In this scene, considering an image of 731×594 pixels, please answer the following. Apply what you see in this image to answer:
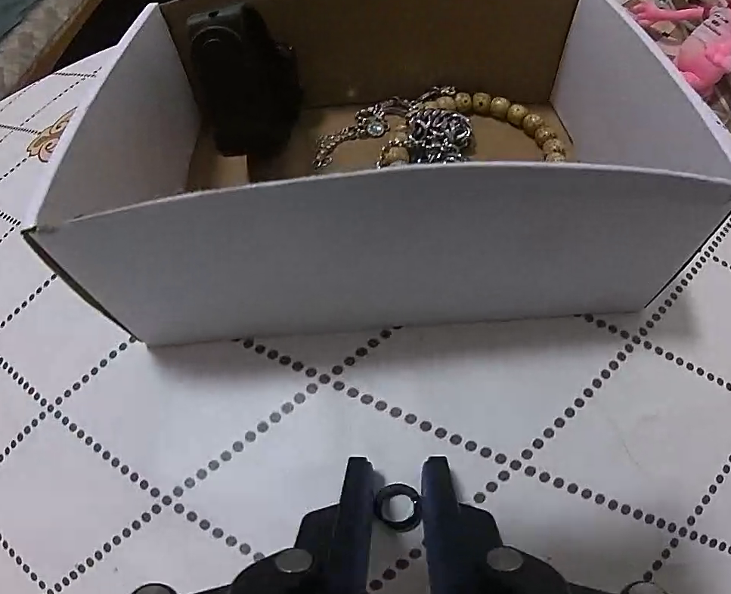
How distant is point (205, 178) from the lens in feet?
0.604

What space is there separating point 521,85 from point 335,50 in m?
0.085

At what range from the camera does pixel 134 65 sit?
133 millimetres

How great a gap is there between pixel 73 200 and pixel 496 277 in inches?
4.58

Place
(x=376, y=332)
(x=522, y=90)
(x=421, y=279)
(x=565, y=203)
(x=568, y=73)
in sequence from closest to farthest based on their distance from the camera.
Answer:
1. (x=565, y=203)
2. (x=421, y=279)
3. (x=376, y=332)
4. (x=568, y=73)
5. (x=522, y=90)

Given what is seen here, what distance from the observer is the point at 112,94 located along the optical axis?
0.121 m

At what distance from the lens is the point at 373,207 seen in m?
0.095

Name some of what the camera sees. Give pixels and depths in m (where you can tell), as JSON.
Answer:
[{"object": "patterned table", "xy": [13, 411], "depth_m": 0.140}, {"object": "black watch", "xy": [243, 78], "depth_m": 0.136}, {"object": "black ring", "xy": [398, 507]}, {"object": "white cardboard box", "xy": [391, 252], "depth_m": 0.110}, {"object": "wooden bead bracelet", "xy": [512, 120]}]

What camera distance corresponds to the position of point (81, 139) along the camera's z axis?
0.353ft

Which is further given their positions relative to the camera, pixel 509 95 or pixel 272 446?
pixel 509 95

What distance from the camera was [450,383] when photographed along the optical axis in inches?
5.39

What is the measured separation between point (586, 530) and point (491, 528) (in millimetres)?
49

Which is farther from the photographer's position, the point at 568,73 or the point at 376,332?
the point at 568,73

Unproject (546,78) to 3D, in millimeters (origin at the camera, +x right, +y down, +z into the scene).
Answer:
(80, -103, 185)

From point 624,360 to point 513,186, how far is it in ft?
0.277

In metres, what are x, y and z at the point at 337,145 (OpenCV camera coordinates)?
(-0.012, -0.064, 0.188)

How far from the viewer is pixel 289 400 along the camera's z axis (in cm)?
13.7

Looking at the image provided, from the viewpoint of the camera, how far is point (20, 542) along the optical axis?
0.115m
